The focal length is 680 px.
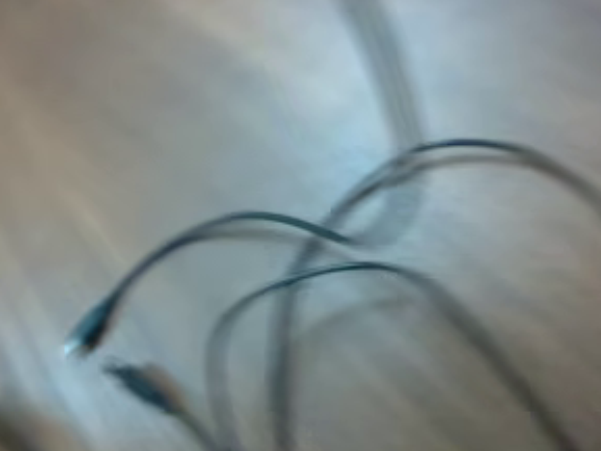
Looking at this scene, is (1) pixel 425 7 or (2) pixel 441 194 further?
(1) pixel 425 7

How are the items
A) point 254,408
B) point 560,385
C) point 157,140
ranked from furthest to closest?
point 157,140 > point 254,408 > point 560,385

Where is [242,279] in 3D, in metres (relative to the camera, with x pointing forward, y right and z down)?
(0.369, -0.032, 0.030)

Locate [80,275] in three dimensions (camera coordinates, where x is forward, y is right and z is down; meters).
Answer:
(0.425, -0.142, 0.032)

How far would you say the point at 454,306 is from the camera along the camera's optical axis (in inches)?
12.32

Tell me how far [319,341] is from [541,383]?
0.344 feet

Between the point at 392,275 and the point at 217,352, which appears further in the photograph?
the point at 217,352

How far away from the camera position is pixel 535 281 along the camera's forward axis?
0.987ft

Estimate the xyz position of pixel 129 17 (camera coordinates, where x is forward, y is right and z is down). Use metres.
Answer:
(0.481, -0.123, -0.149)

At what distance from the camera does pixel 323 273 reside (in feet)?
1.141

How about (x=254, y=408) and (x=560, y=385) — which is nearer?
(x=560, y=385)

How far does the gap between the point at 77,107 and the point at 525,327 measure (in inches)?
13.37

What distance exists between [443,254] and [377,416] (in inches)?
3.23

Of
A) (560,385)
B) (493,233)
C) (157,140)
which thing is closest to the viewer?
(560,385)

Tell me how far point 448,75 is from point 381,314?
12.7cm

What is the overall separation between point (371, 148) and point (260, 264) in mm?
85

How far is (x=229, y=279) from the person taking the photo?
372 millimetres

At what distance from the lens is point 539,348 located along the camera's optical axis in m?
0.291

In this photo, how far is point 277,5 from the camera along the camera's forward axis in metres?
0.421

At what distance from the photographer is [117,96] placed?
0.462 m

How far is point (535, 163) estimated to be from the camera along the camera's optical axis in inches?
12.52

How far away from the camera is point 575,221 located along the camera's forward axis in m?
0.302

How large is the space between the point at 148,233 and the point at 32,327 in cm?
10.6
